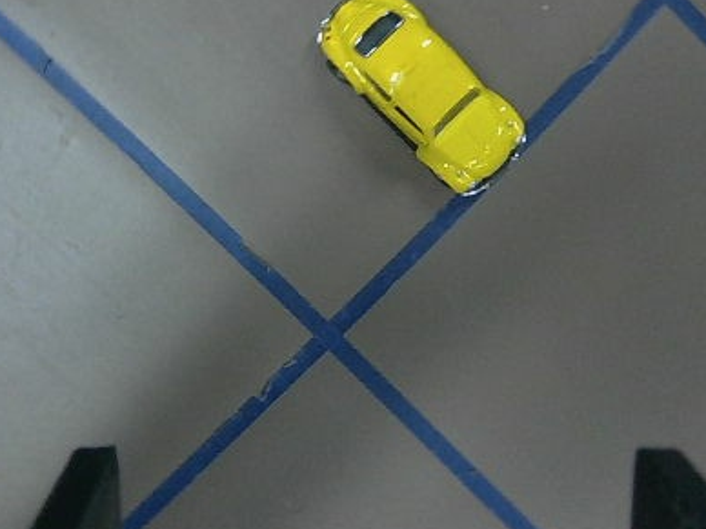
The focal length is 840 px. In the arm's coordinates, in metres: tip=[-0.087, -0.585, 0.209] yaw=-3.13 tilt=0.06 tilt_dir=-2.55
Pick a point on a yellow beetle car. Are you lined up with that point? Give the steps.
Yellow beetle car: at (381, 46)
Spot straight below the gripper: (311, 252)
Offset right in the picture ≈ 0.030 m
Offset up in the picture ≈ 0.092 m
Picture right, in the arm's axes = (cos(yaw), sin(yaw)) = (cos(-3.13), sin(-3.13)) = (-1.000, -0.012)
Picture up, in the arm's axes = (-sin(yaw), cos(yaw)) = (0.012, -1.000)
Move = offset right × picture right + offset up × picture up = 0.030 × (-1.000, -0.012) + 0.092 × (0.012, -1.000) = (-0.029, -0.092) m
Goal = tip + move = (-0.087, -0.585) + (-0.029, -0.092) = (-0.116, -0.677) m
Distance to move = √((-0.029)² + (-0.092)²) = 0.096 m
Lined up (within 0.02 m)? 0.096 ≥ 0.02, so no
